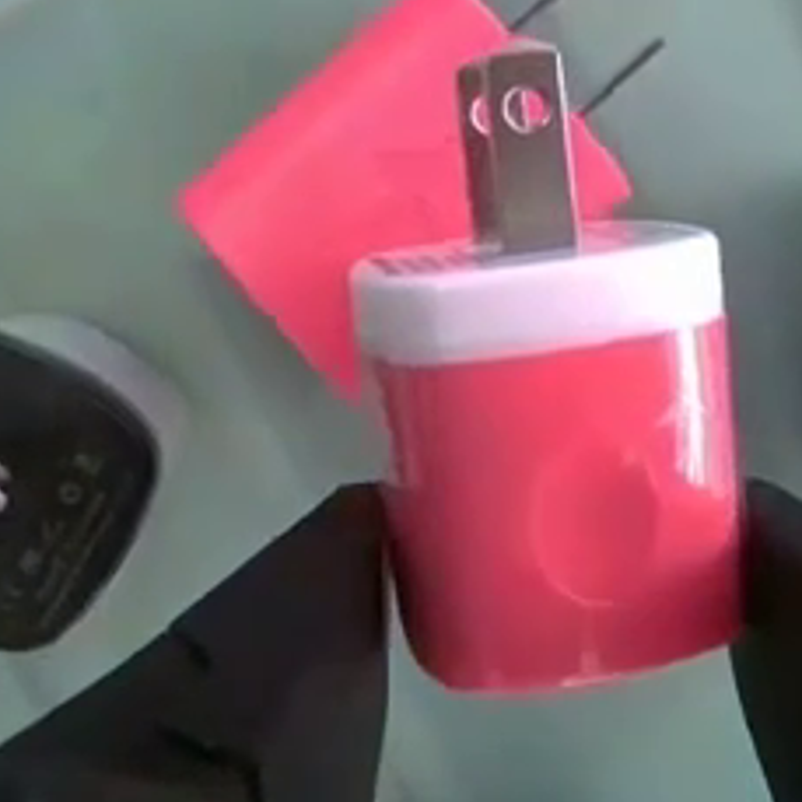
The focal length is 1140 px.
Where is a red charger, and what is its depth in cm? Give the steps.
Position in the image: (541, 330)
Edges: (503, 52), (593, 680)
Apparent size = √((593 − 503)² + (680 − 52)²) = 634 px
Real size ≈ 5.1 cm
Depth = focal length × real size ÷ apparent size = 1140 × 5.1 ÷ 634 = 9.2 cm
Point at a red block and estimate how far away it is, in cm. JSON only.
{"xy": [341, 183], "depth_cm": 11.4}
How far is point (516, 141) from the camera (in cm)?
9.3
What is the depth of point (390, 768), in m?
0.161
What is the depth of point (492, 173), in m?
0.094
